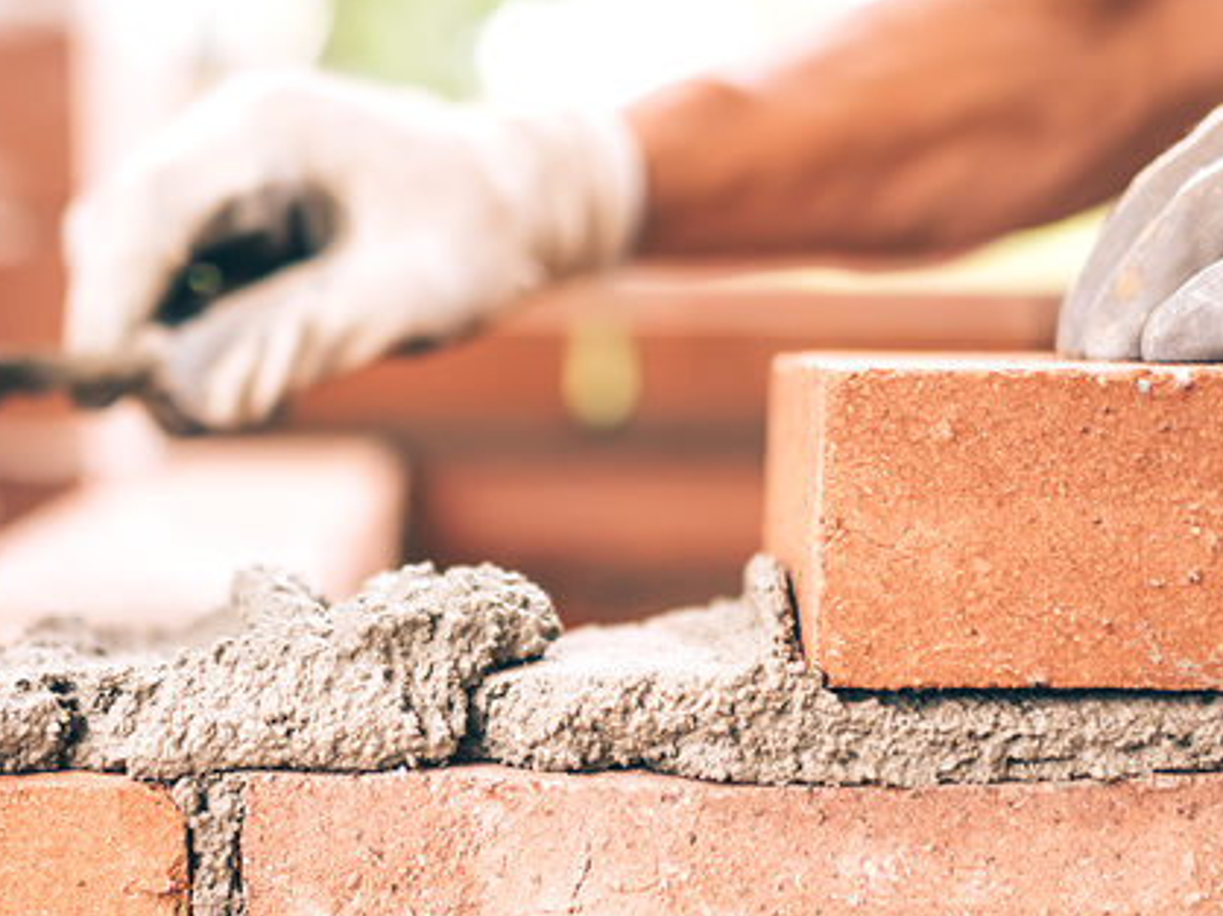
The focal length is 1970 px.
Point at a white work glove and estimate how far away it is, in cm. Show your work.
Location: (367, 215)
Endpoints: (68, 291), (642, 168)
Span in the image = √((642 − 68)² + (291 − 168)²) = 587 px
Actual span ≈ 17.8 cm
Depth = focal length × actual span / span in the image = 1970 × 17.8 / 587 = 59.7 cm
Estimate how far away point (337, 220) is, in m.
0.61
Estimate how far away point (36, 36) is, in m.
0.84
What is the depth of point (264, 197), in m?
0.60
